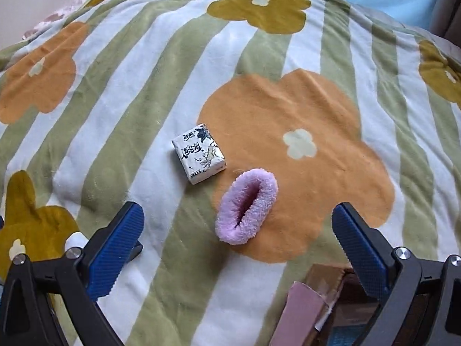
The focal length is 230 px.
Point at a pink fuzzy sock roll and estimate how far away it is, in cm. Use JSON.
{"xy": [246, 206], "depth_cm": 21.1}
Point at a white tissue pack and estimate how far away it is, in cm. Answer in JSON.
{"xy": [199, 153], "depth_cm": 25.9}
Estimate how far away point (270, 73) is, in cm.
34.3
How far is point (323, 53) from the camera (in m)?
0.399
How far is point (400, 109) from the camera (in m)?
0.348
